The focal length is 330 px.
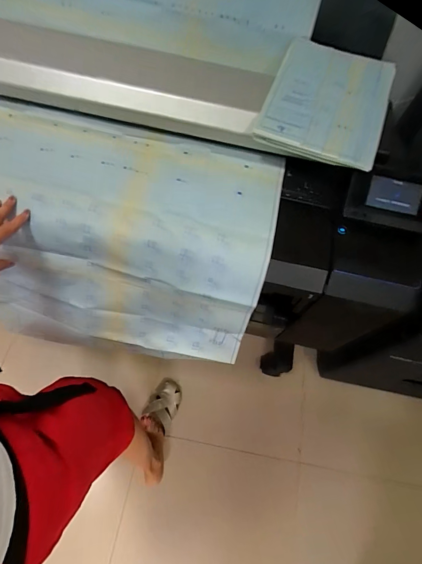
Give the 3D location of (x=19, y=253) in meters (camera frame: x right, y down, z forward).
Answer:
(-0.373, -0.055, 0.635)

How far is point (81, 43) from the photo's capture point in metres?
0.695

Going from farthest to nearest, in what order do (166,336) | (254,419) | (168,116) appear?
(254,419)
(166,336)
(168,116)

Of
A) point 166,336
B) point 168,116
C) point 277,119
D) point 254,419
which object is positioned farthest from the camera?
point 254,419

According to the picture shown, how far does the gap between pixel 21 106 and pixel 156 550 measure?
1671mm

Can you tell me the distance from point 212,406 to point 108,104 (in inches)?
42.89

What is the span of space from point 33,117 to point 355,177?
2.153 ft

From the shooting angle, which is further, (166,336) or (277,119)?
(166,336)

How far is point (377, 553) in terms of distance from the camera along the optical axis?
1.809 metres

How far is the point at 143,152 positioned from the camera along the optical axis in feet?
2.148

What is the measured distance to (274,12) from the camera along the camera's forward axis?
741 mm

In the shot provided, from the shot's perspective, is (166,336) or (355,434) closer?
(166,336)

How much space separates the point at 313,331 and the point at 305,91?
1.696 feet

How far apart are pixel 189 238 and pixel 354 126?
1.175ft

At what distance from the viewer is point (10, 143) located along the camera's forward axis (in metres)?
0.653

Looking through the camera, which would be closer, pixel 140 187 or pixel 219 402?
pixel 140 187

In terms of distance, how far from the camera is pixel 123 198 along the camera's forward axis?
609mm

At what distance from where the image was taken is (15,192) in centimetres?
60.6

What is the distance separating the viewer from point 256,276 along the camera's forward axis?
58.6cm

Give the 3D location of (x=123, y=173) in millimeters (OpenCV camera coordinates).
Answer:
(-169, -210, 635)

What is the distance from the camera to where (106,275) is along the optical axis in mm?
644

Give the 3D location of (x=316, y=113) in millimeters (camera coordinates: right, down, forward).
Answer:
(190, -305, 593)

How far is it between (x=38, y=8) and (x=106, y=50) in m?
0.254
